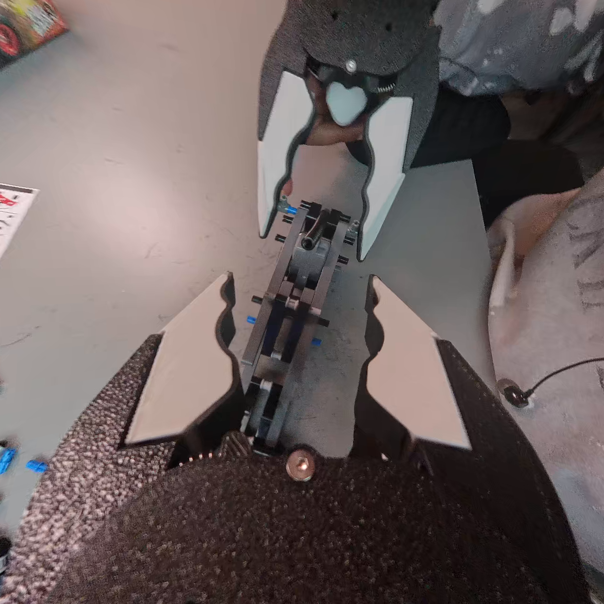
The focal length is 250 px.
<question>From where the camera sits, does the instruction sheet at <13, 212> lie nearer than the box at <26, 26>?</question>
<answer>Yep.</answer>
<question>i need the depth for the spot at <322, 217>
(Unit: inches) Roughly is fine. Don't use digits.</question>
<answer>Seven inches.</answer>
<question>how far is the grey table at <131, 228> from the box at <26, 26> in real life
(Unit: inches) Roughly is fine. Don't use digits.</question>
<answer>Twelve inches.</answer>
